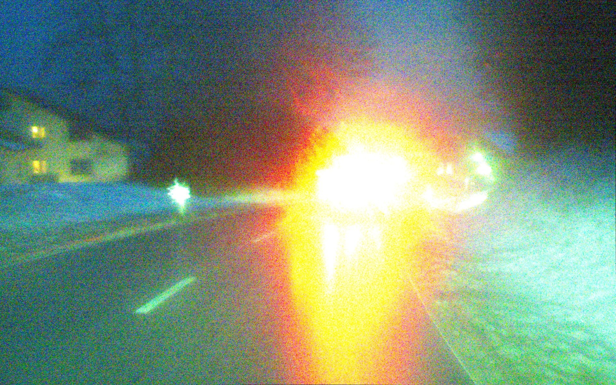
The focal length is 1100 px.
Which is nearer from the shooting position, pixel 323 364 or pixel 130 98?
pixel 323 364

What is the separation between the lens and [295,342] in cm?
979

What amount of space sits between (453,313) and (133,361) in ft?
13.3

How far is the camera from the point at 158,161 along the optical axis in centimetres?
5249

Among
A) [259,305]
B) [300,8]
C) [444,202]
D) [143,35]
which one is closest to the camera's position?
[259,305]

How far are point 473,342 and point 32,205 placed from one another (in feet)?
73.5

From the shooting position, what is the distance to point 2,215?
2537 cm

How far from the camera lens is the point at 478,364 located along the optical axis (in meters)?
8.86

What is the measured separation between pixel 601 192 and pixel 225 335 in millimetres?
10540

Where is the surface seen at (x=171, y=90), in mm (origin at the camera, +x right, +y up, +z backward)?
(-6299, 4560, -51522)

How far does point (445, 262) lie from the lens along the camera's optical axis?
56.0ft

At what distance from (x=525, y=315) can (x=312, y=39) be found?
55335 mm

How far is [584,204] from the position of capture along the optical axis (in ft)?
64.2

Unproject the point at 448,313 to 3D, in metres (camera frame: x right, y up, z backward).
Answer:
(1.56, -1.35, -12.02)

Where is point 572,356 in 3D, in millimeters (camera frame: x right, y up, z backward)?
(2148, -1341, -8845)

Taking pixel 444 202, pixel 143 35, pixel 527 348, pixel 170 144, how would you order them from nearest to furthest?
pixel 527 348 < pixel 444 202 < pixel 170 144 < pixel 143 35

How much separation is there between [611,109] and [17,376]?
21.6 meters

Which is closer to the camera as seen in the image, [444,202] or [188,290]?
[188,290]

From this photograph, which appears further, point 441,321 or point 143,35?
point 143,35

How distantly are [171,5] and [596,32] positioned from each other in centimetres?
2890

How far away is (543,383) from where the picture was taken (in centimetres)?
760

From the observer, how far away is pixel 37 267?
1720cm

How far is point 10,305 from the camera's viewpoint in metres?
12.3
